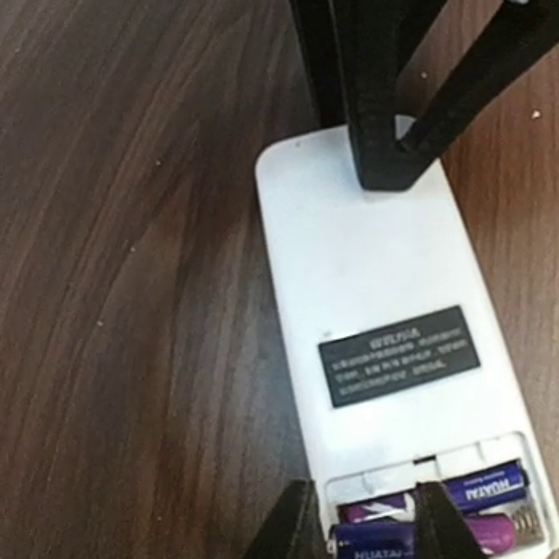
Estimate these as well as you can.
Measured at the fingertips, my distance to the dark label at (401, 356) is 4.1 cm.
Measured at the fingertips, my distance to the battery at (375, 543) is 1.8 cm.
